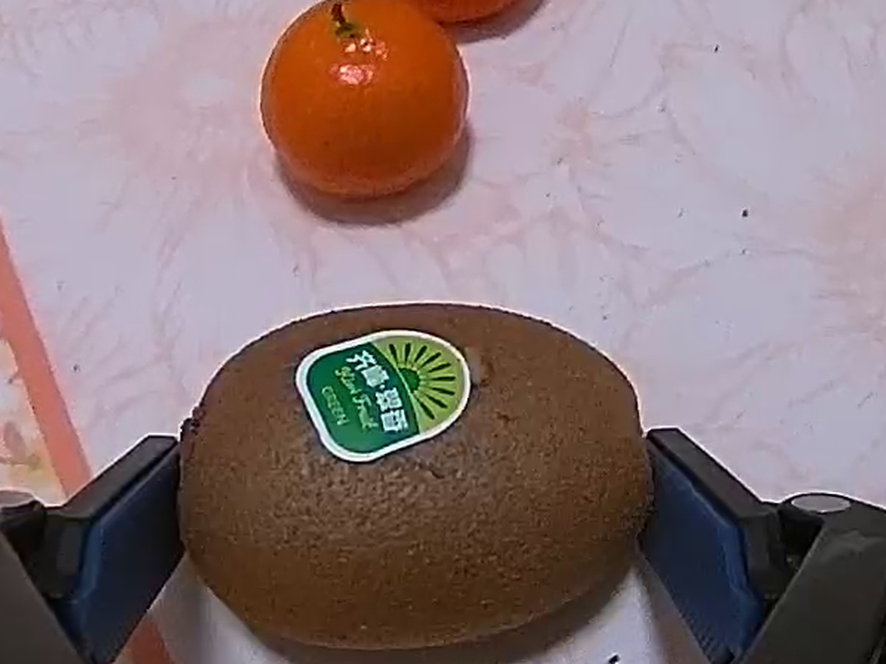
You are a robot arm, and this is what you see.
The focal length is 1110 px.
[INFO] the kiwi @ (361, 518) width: 2.3 inches.
